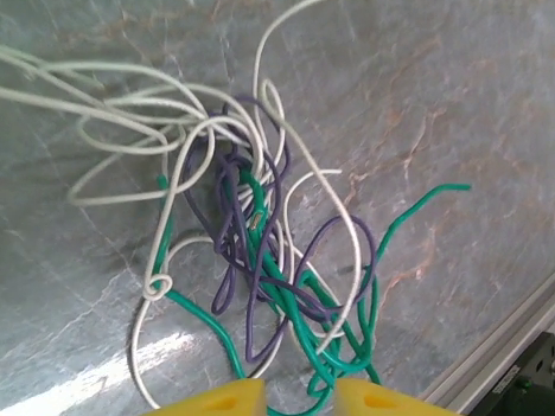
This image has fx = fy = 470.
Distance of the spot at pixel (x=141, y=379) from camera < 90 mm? no
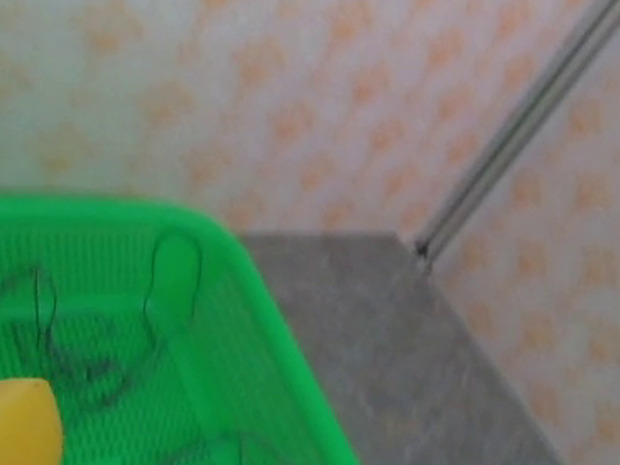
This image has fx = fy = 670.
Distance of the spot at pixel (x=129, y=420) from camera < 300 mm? no
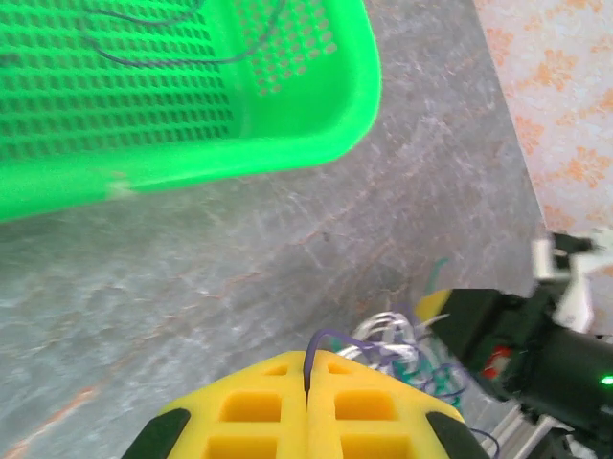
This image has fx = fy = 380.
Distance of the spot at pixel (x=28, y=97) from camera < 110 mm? no
